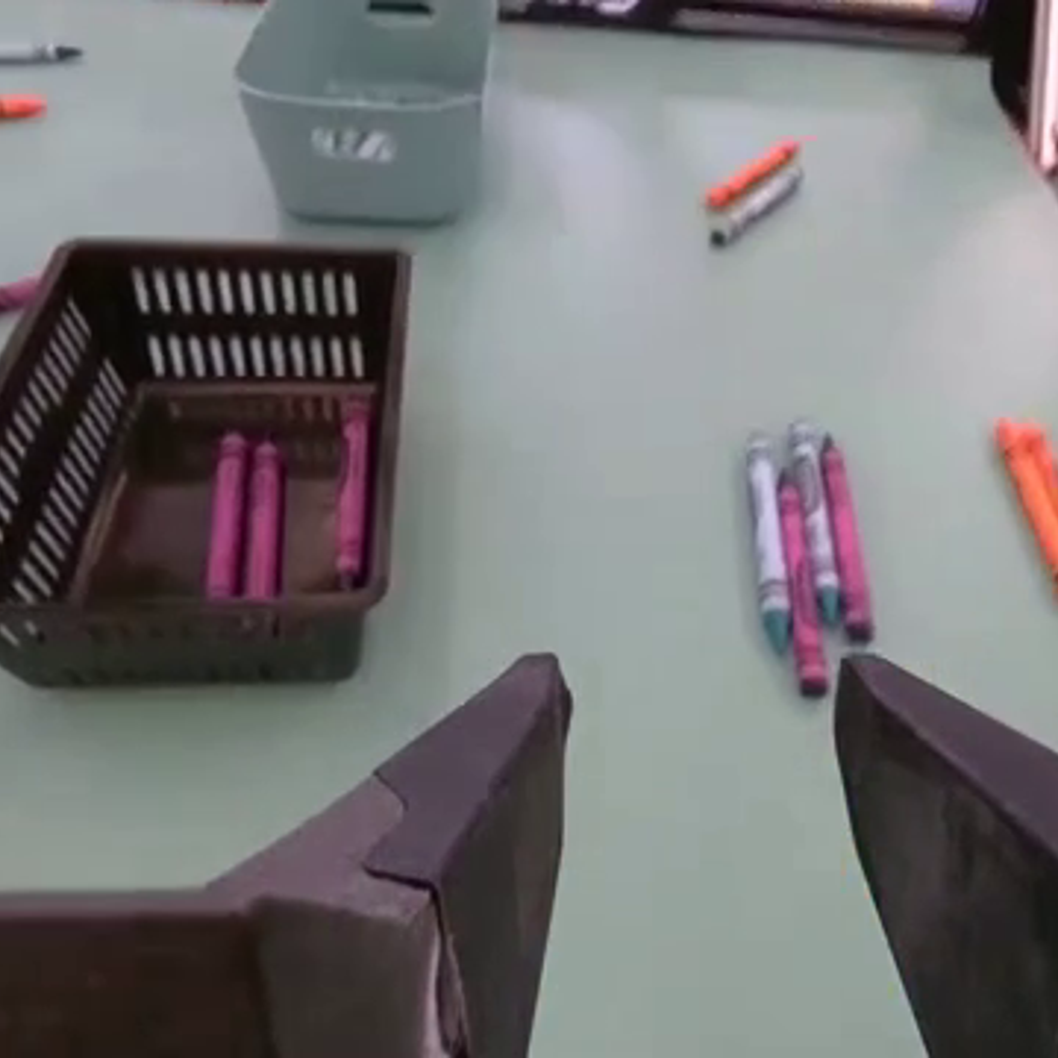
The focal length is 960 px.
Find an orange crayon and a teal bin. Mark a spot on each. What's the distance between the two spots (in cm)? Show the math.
Orange crayon: pixel (1, 107), depth ≈ 45.9 cm
Teal bin: pixel (360, 74), depth ≈ 50.6 cm
Gap across the image ≈ 16.7 cm
Depth gap = 50.6 - 45.9 = 4.7 cm
Distance = √(gap across the image² + depth gap²) = √(16.7² + 4.7²) = 17.3 cm
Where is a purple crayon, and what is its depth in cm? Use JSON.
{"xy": [230, 471], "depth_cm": 31.2}
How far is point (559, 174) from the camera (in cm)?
47.7
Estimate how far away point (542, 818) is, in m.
0.088
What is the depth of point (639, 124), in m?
0.521
